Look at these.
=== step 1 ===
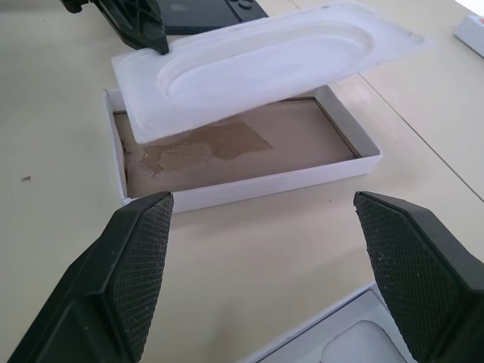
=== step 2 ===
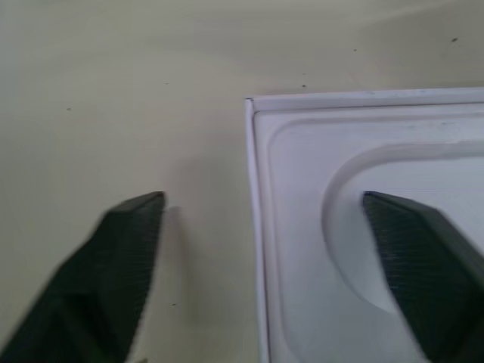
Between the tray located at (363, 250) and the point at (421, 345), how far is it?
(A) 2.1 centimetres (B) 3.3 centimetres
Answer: B
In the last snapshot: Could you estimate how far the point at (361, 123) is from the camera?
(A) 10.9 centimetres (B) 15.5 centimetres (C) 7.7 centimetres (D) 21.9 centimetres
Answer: A
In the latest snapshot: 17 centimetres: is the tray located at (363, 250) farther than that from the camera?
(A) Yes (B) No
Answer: B
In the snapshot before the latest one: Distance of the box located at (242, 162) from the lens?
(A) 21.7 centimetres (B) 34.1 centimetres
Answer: A
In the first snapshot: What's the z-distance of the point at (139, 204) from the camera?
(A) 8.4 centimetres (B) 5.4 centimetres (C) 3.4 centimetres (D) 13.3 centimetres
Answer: A
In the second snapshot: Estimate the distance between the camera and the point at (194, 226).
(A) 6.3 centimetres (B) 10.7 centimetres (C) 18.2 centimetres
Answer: B
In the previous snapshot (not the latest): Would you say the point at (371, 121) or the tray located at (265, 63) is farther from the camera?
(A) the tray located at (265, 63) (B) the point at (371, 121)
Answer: B
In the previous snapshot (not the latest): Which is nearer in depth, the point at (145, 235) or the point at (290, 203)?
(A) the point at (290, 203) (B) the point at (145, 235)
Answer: B
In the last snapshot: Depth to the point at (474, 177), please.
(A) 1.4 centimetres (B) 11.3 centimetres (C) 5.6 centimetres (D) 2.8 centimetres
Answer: B
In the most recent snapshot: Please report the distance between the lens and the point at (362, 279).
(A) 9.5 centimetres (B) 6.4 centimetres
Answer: A
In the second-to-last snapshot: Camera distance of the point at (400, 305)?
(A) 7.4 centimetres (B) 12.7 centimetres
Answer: A
